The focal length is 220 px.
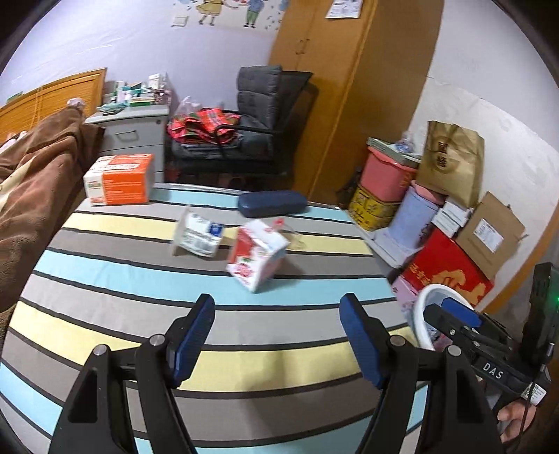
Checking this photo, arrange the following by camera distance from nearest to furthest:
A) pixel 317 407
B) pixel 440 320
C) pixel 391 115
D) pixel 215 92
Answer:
pixel 440 320 < pixel 317 407 < pixel 391 115 < pixel 215 92

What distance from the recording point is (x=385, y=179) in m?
0.825

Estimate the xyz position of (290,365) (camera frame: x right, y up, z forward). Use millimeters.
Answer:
(16, -127, 196)

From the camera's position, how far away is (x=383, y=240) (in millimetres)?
897

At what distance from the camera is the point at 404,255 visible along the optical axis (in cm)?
81.9

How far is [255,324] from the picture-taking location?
0.225 meters

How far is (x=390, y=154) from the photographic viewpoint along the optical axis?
0.760m

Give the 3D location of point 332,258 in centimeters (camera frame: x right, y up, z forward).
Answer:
(9.2, -2.6, 34.4)

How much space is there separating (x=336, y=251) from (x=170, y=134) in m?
0.710

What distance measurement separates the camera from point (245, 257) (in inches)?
9.36

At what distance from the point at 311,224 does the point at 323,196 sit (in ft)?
2.048

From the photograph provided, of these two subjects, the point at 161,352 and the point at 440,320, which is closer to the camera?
the point at 161,352

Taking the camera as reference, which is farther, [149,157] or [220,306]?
[149,157]

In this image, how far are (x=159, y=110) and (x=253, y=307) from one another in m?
0.885

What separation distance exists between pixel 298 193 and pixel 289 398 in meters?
0.364

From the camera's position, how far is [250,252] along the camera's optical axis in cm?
23.0

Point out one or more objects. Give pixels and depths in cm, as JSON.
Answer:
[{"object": "white wrapper", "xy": [197, 236], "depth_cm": 25.2}, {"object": "striped tabletop", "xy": [105, 272], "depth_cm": 20.9}, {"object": "red carton", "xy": [257, 260], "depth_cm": 22.8}]

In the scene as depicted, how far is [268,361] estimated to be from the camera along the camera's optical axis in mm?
195
